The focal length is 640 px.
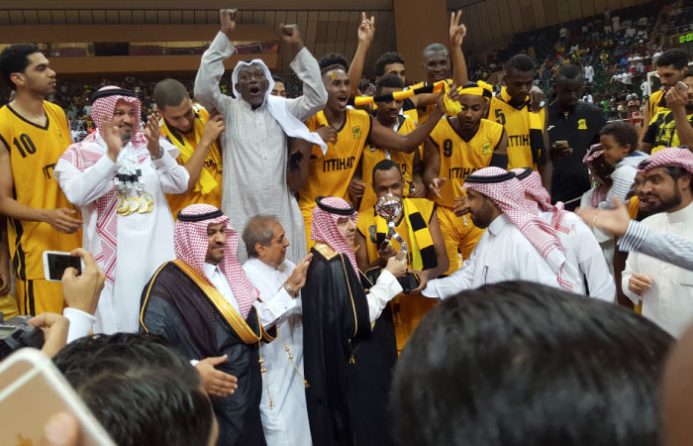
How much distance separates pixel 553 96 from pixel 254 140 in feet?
12.2

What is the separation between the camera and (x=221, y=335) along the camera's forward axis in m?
3.14

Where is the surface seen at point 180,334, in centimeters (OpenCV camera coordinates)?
(-80, 54, 308)

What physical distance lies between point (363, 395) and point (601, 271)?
5.02ft

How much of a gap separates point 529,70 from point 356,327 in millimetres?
3051

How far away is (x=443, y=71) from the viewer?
541 centimetres

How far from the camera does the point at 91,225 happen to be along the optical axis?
3742mm

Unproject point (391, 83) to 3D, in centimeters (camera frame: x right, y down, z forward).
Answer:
(35, -109, 500)

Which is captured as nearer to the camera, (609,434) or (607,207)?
(609,434)

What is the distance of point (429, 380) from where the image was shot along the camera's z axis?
77 cm

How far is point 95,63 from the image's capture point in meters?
19.7

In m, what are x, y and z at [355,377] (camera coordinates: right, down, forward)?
(0.05, 0.84, 3.46)

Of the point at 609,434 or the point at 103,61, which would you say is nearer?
the point at 609,434

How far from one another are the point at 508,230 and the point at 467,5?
20635 mm

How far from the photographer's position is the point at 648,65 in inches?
706

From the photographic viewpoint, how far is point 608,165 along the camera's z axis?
480 cm

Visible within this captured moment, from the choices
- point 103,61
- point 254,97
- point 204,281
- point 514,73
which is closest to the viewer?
point 204,281

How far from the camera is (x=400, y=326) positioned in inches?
156

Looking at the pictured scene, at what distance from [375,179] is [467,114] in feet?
3.88

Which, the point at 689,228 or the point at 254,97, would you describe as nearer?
the point at 689,228

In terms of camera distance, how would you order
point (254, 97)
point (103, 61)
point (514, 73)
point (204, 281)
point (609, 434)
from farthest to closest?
point (103, 61) → point (514, 73) → point (254, 97) → point (204, 281) → point (609, 434)

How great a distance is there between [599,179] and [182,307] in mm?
3387

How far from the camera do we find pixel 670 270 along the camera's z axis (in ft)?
11.4
